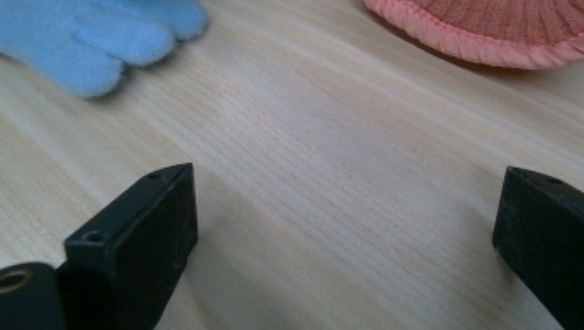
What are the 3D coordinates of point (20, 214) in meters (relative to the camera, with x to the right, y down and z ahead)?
(-0.080, 0.015, 0.110)

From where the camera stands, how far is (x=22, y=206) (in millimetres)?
111

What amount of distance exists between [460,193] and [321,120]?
0.05 m

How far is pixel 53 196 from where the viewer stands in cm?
11.2

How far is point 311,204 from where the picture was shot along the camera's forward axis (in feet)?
0.35

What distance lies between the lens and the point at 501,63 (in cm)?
11.6

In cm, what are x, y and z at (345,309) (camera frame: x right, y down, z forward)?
(1.4, 3.7, 9.4)

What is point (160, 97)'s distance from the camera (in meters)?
0.13

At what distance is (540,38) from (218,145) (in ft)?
0.36

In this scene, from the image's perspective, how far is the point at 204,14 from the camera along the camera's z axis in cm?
14.1

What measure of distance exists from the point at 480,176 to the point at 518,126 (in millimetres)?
25

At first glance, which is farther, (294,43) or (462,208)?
(294,43)

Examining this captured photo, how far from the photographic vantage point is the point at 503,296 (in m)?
0.09

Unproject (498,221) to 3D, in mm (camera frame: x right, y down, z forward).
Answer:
(52, 14, 89)

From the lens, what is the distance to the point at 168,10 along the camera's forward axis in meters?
0.14

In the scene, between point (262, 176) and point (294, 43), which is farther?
point (294, 43)

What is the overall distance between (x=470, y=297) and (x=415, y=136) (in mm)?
50

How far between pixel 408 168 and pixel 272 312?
0.190 ft

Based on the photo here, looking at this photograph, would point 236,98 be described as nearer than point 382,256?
No

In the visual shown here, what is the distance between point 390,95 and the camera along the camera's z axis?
12.4cm

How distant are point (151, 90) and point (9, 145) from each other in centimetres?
4.8
